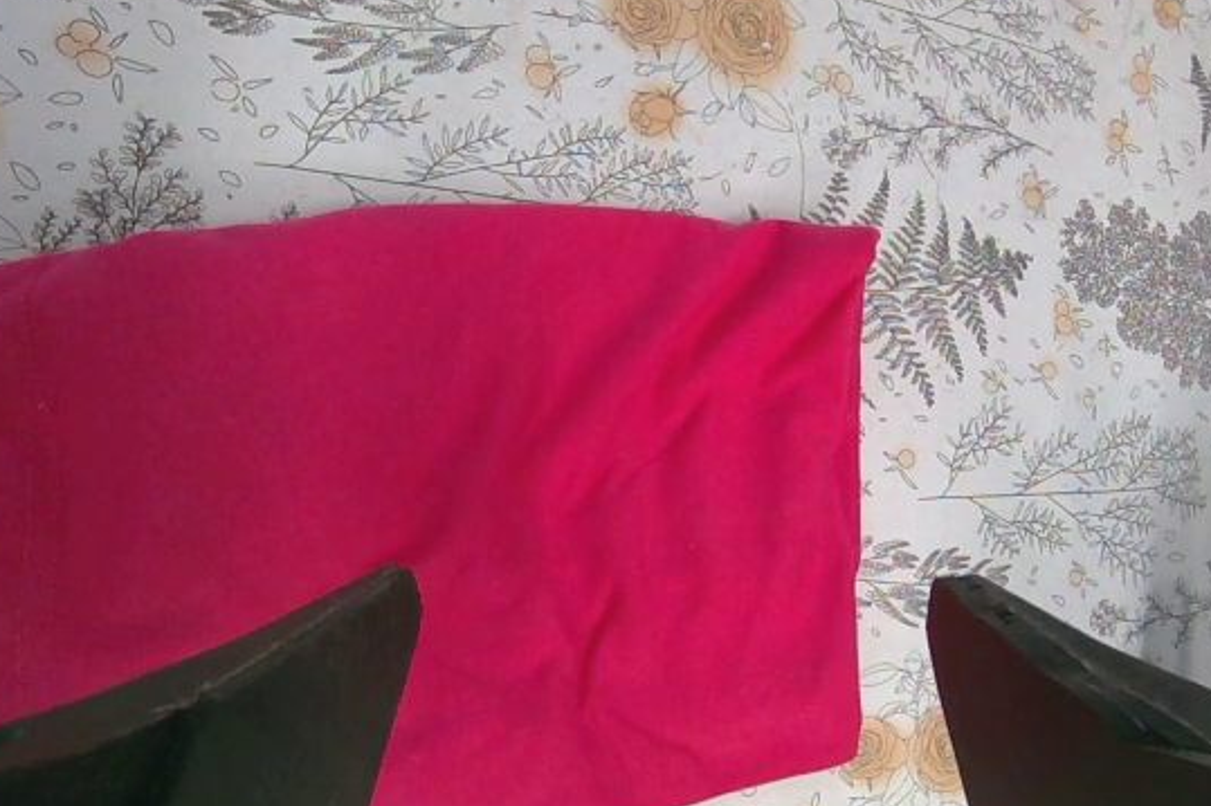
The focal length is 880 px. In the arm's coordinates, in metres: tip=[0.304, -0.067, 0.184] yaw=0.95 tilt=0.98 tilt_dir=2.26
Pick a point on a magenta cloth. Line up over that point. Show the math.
Magenta cloth: at (583, 418)
Going straight down, the gripper lands at: (509, 558)
Offset right in the image ~ 0.026 m
Offset up in the image ~ 0.048 m
Image right, in the arm's axes = (cos(yaw), sin(yaw)) = (cos(0.95), sin(0.95)) = (0.582, 0.813)
Image up, in the arm's axes = (-sin(yaw), cos(yaw)) = (-0.813, 0.582)
Move = offset right * image right + offset up * image up = 0.026 * (0.582, 0.813) + 0.048 * (-0.813, 0.582) = (-0.024, 0.049) m
Target = tip + move = (0.304, -0.067) + (-0.024, 0.049) = (0.280, -0.018) m
Length of the move = sqrt((-0.024)**2 + 0.049**2) = 0.055 m
Already lined up (within 0.02 m)? 0.055 >= 0.02, so no
